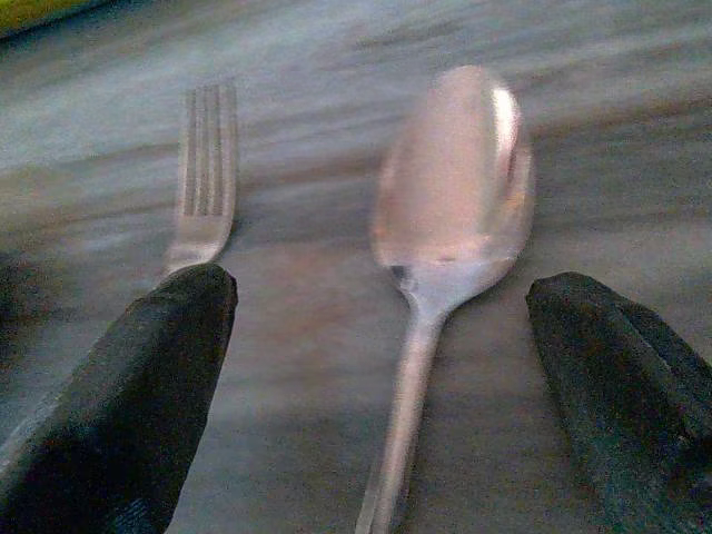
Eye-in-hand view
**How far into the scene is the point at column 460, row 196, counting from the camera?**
The point at column 460, row 196 sits about 0.113 m away.

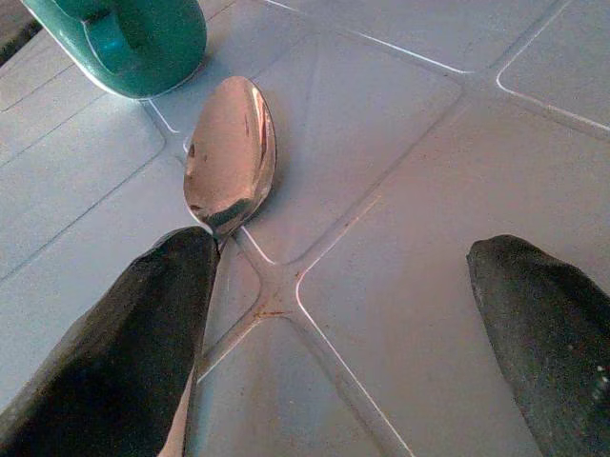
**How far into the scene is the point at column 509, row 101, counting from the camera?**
The point at column 509, row 101 sits about 0.128 m away.

